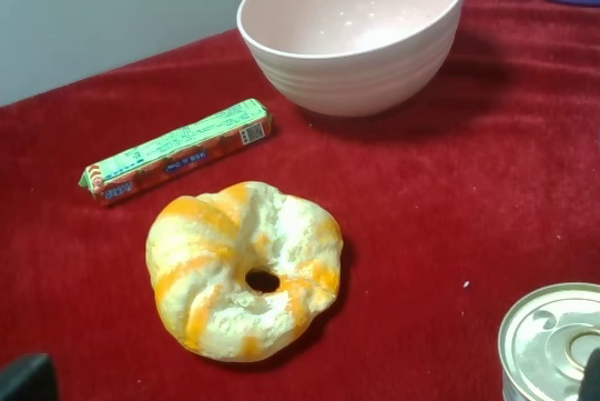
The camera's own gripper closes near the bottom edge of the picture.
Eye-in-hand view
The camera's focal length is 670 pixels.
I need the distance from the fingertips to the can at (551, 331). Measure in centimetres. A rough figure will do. 18 cm
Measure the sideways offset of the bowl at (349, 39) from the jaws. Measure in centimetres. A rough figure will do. 4 cm right
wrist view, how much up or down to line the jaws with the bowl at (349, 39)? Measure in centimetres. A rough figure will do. 1 cm up
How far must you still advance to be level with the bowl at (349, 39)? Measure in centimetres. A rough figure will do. 42 cm
